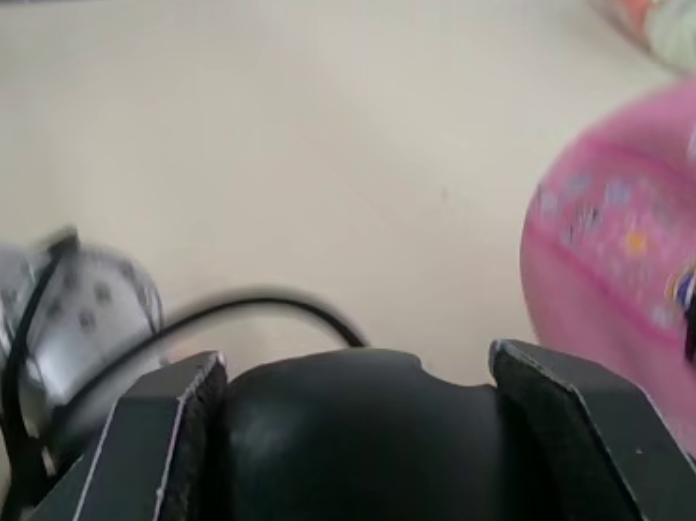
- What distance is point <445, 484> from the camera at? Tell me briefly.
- Around 73mm.
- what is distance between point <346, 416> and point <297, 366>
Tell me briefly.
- Around 13mm, point to point.
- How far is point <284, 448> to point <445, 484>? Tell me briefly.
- 17mm or so.
